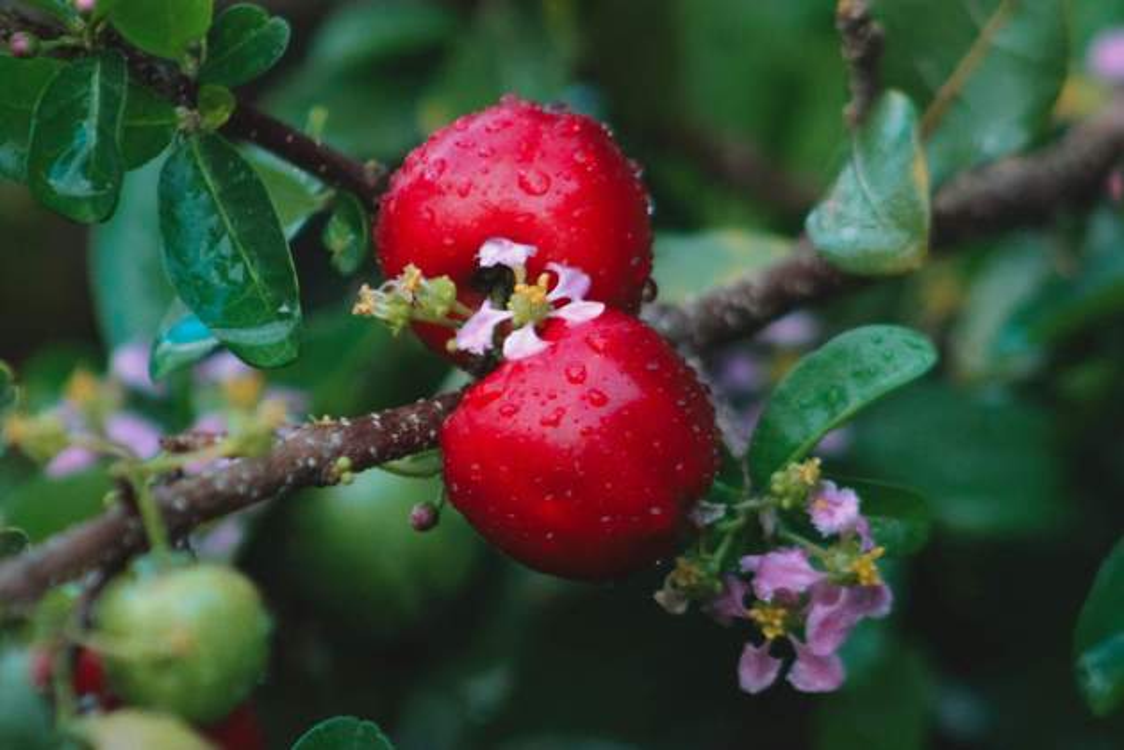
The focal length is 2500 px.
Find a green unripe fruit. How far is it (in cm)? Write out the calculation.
Pixel: (375, 552)
Edge pixels: (279, 533), (473, 565)
Size in pixels = √((473 - 279)² + (565 - 533)²) = 197 px
Actual size ≈ 2.1 cm
Distance = focal length × actual size / size in pixels = 2500 × 2.1 / 197 = 26.6 cm
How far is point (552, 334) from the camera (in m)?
0.184
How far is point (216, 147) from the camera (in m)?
0.193
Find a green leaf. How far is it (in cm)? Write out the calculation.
Pixel: (229, 250)
Edge pixels: (186, 138), (272, 365)
Size in pixels = √((272 - 186)² + (365 - 138)²) = 243 px
Actual size ≈ 1.9 cm
Distance = focal length × actual size / size in pixels = 2500 × 1.9 / 243 = 19.5 cm
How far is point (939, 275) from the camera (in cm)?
33.8
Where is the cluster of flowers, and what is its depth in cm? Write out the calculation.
Pixel: (487, 316)
Edge pixels: (354, 308), (603, 304)
Size in pixels = √((603 - 354)² + (308 - 304)²) = 249 px
Actual size ≈ 1.8 cm
Distance = focal length × actual size / size in pixels = 2500 × 1.8 / 249 = 18.1 cm
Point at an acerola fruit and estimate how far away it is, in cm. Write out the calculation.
Pixel: (584, 450)
Edge pixels: (462, 511), (702, 386)
Size in pixels = √((702 - 462)² + (511 - 386)²) = 271 px
Actual size ≈ 2.0 cm
Distance = focal length × actual size / size in pixels = 2500 × 2.0 / 271 = 18.5 cm
